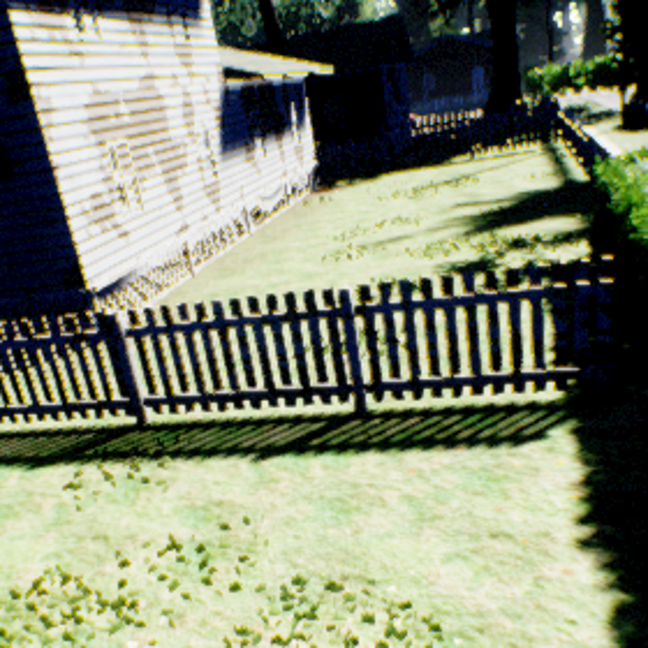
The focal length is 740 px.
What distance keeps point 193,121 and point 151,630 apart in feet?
54.3

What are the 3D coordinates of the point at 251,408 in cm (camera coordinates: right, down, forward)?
(-103, 120, 1016)

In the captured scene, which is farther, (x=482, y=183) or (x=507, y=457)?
(x=482, y=183)

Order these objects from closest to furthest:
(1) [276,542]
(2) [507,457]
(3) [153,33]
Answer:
(1) [276,542] → (2) [507,457] → (3) [153,33]

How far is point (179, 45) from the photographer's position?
65.3ft

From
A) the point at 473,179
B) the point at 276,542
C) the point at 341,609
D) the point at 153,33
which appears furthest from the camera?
the point at 473,179

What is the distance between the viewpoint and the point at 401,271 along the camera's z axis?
1628 centimetres

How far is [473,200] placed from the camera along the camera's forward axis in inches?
927

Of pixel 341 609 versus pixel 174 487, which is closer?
pixel 341 609

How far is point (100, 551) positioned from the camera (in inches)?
280

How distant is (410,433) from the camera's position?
8.63 meters

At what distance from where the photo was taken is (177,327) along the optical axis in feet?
31.8

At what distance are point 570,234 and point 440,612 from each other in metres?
12.7

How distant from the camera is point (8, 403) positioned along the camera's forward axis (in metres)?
10.7

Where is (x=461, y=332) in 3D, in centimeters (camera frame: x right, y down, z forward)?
(214, 18, 1184)

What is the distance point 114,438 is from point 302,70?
20.3m

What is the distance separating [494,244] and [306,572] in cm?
1239

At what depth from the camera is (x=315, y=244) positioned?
20985 mm

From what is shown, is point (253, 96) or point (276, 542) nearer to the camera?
point (276, 542)

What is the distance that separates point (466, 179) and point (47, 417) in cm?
2040

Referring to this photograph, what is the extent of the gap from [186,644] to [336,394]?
4.42 metres

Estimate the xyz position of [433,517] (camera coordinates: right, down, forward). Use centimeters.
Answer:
(102, 184, 685)

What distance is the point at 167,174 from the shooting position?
1838cm
